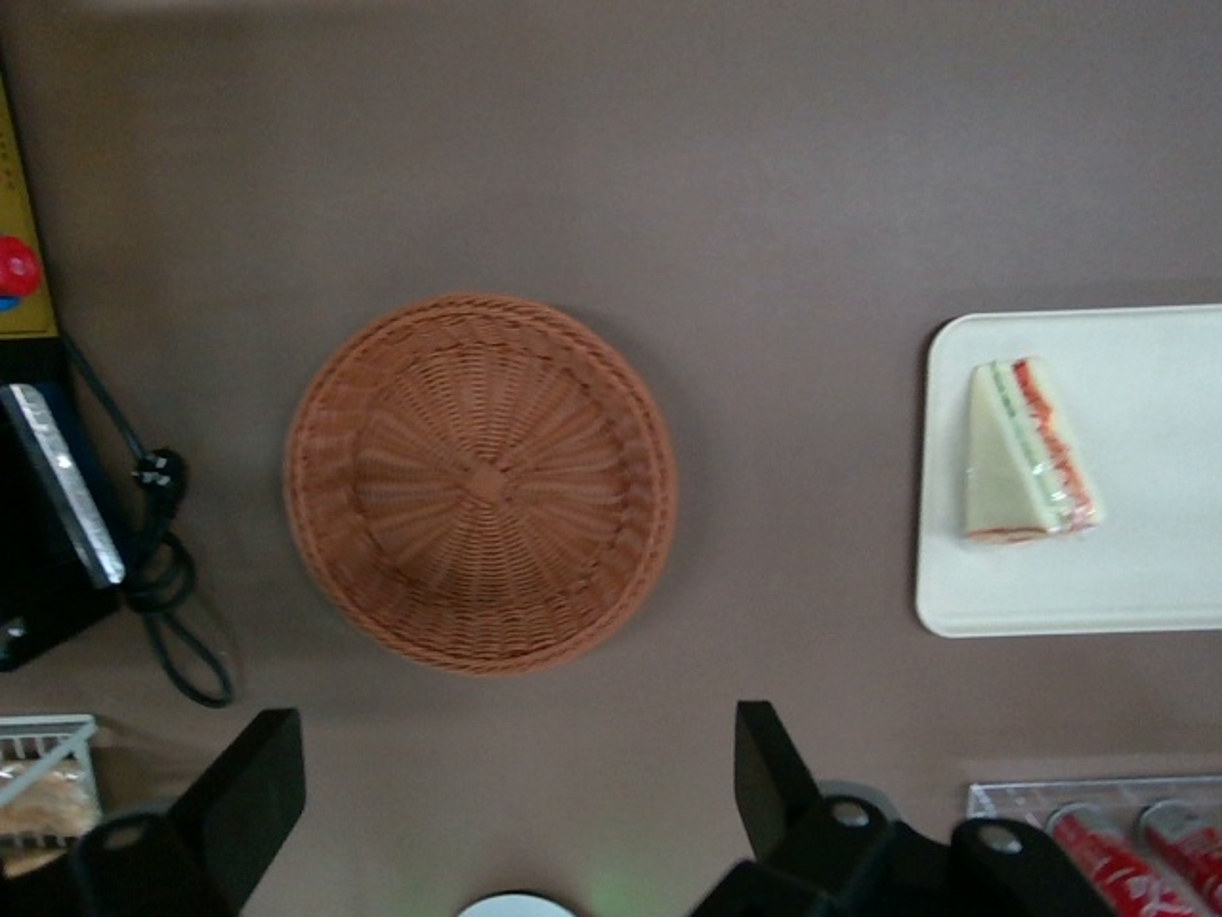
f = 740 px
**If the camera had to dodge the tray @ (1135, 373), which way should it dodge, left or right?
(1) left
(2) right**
1

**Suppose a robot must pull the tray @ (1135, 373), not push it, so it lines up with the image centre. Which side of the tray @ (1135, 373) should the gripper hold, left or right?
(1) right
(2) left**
2

